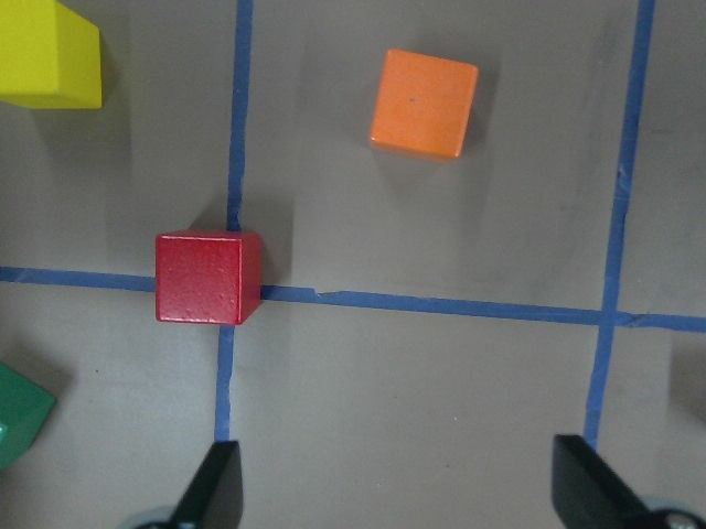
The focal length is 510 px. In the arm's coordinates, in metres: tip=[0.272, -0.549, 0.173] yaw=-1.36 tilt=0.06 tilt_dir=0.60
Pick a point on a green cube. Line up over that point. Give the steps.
Green cube: at (25, 402)
Spot straight below the gripper: (380, 335)
Gap right in the image: about -0.227 m
Gap up in the image: about -0.034 m
Image right, in the arm's axes = (cos(yaw), sin(yaw)) = (cos(-1.36), sin(-1.36)) = (0.209, -0.978)
Image up, in the arm's axes = (-sin(yaw), cos(yaw)) = (0.978, 0.209)
Move = gap right * image right + gap up * image up = -0.227 * (0.209, -0.978) + (-0.034) * (0.978, 0.209) = (-0.081, 0.215) m
Goal = tip + move = (0.272, -0.549) + (-0.081, 0.215) = (0.191, -0.334) m
Distance to move = sqrt((-0.081)^2 + 0.215^2) = 0.230 m
Lined up before moving (within 0.02 m)? 0.230 >= 0.02, so no
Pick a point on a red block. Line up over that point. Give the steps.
Red block: at (210, 280)
Spot straight below the gripper: (380, 335)
Gap right in the image: about -0.095 m
Gap up in the image: about 0.044 m
Image right, in the arm's axes = (cos(yaw), sin(yaw)) = (cos(-1.36), sin(-1.36)) = (0.209, -0.978)
Image up, in the arm's axes = (-sin(yaw), cos(yaw)) = (0.978, 0.209)
Move = gap right * image right + gap up * image up = -0.095 * (0.209, -0.978) + 0.044 * (0.978, 0.209) = (0.023, 0.102) m
Goal = tip + move = (0.272, -0.549) + (0.023, 0.102) = (0.295, -0.447) m
Distance to move = sqrt(0.023^2 + 0.102^2) = 0.105 m
Lined up before moving (within 0.02 m)? 0.105 >= 0.02, so no
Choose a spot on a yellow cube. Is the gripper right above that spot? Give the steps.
Yellow cube: at (50, 46)
Spot straight below the gripper: (380, 335)
Gap right in the image: about -0.172 m
Gap up in the image: about 0.171 m
Image right, in the arm's axes = (cos(yaw), sin(yaw)) = (cos(-1.36), sin(-1.36)) = (0.209, -0.978)
Image up, in the arm's axes = (-sin(yaw), cos(yaw)) = (0.978, 0.209)
Move = gap right * image right + gap up * image up = -0.172 * (0.209, -0.978) + 0.171 * (0.978, 0.209) = (0.131, 0.204) m
Goal = tip + move = (0.272, -0.549) + (0.131, 0.204) = (0.403, -0.345) m
Distance to move = sqrt(0.131^2 + 0.204^2) = 0.242 m
Lined up (within 0.02 m)? 0.242 >= 0.02, so no
